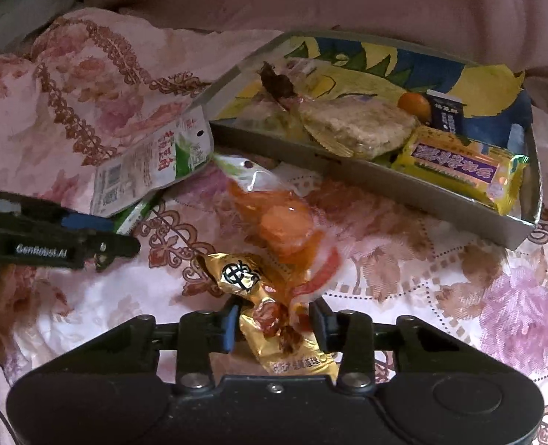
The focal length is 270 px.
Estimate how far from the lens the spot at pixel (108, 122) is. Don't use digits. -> Thirty-nine centimetres
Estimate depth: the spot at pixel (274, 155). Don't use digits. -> Twenty-five centimetres
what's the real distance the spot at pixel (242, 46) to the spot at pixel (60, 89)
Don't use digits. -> Thirty-six centimetres
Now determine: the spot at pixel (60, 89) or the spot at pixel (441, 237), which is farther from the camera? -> The spot at pixel (60, 89)
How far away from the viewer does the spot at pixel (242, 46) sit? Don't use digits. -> Forty centimetres
